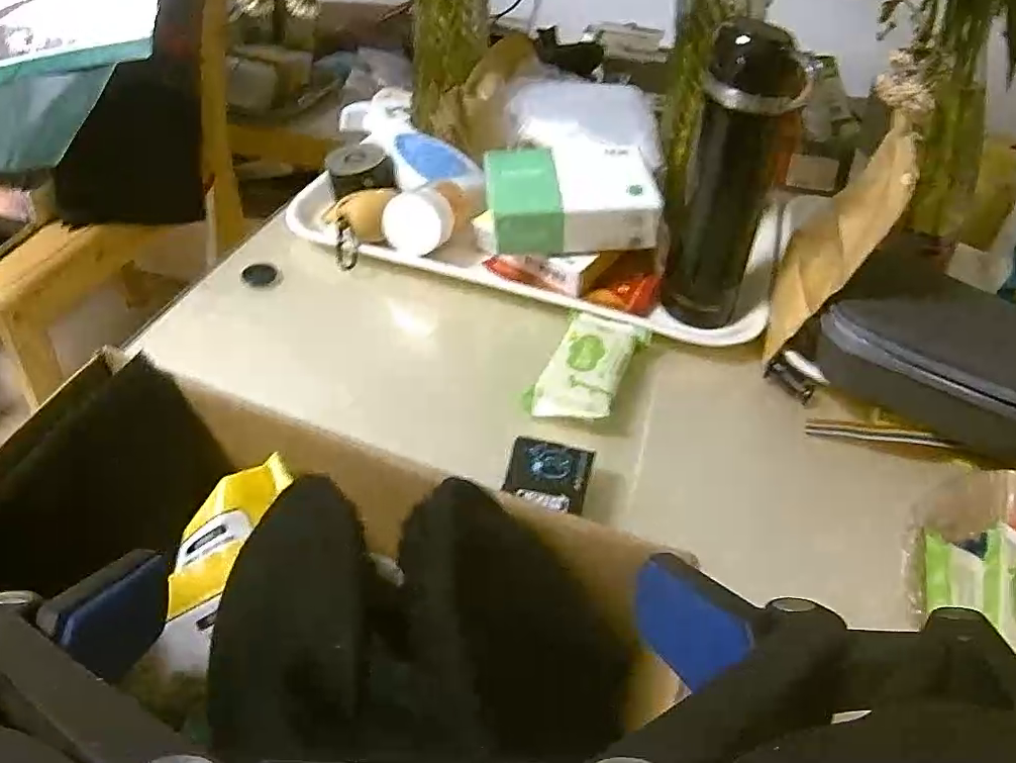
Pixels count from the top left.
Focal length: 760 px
est. length of the box @ 553,202	133 mm
